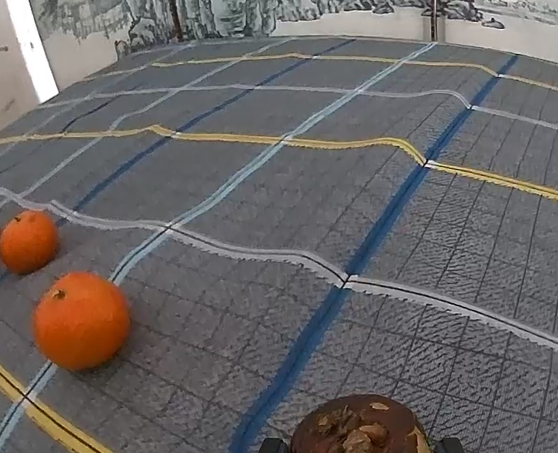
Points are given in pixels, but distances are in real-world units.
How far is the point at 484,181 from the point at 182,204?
0.169 meters

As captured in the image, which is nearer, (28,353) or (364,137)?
(28,353)

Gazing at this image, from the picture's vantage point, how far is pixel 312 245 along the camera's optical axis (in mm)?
199

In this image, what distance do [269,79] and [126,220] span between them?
0.800 ft

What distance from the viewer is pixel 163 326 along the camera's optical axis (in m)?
0.175

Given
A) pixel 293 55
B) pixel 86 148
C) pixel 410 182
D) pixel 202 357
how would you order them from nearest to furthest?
pixel 202 357, pixel 410 182, pixel 86 148, pixel 293 55

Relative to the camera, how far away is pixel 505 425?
4.41 inches

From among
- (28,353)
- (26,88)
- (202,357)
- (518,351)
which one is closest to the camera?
(518,351)

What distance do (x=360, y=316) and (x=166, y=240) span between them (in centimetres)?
11.4

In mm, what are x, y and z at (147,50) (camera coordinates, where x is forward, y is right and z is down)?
(789, -260, -348)

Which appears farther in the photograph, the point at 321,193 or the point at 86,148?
the point at 86,148

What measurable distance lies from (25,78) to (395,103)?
1180mm

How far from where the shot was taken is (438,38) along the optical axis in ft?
2.042

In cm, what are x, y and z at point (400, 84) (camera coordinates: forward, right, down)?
(37.1, 10.1, -13.0)

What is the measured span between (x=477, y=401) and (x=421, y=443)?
35mm

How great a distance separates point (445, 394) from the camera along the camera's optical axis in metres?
0.126

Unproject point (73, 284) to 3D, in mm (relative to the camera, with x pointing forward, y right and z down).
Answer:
(162, -82, 18)

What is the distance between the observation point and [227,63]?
53.8 cm

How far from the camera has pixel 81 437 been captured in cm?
13.8

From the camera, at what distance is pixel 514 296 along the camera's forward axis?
15.5cm

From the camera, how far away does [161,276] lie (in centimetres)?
20.3

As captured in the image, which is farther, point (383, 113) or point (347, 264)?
point (383, 113)

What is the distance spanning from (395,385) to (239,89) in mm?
354
